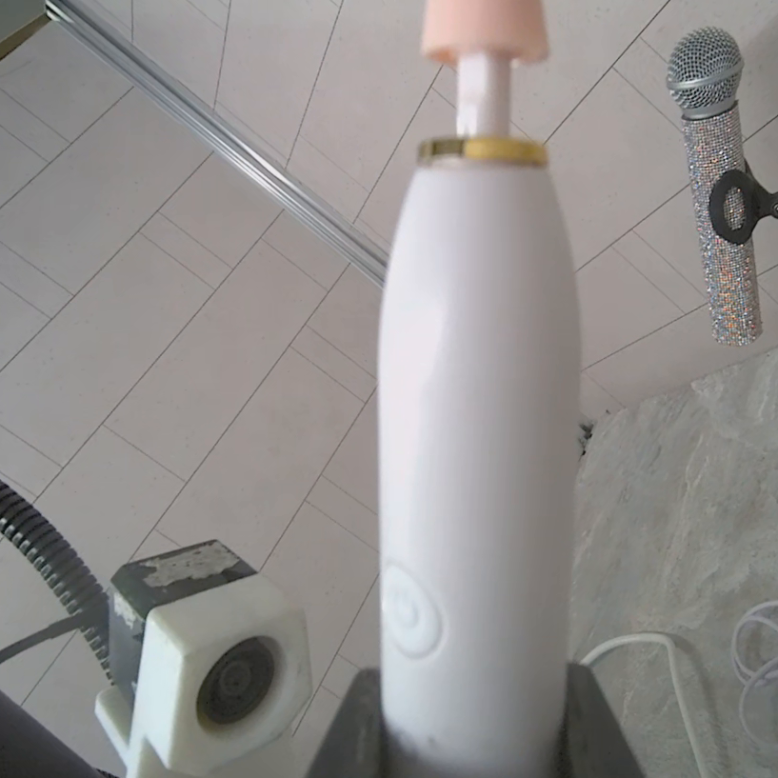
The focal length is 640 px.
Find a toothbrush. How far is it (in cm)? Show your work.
Location: (480, 193)
Edge pixels: (384, 295), (575, 295)
Apparent size = 575 - 384 = 191 px
Real size ≈ 2.2 cm
Depth = focal length × real size / apparent size = 640 × 2.2 / 191 = 7.4 cm
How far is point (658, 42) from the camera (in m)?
0.533
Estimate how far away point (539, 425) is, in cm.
7.0
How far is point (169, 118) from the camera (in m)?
0.914
